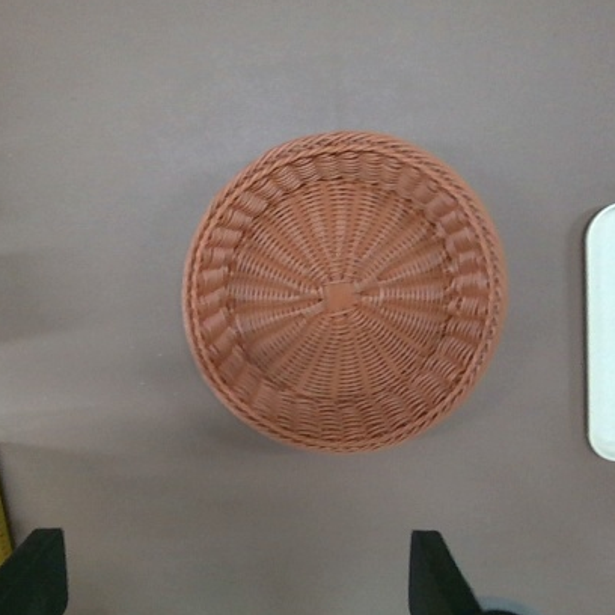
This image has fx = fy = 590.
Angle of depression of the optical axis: 82 degrees
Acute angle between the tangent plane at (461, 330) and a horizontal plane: 54 degrees
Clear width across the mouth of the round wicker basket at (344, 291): 0.27 m
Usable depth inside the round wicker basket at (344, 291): 0.05 m
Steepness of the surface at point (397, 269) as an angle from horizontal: 1 degree
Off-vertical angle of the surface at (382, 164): 27 degrees
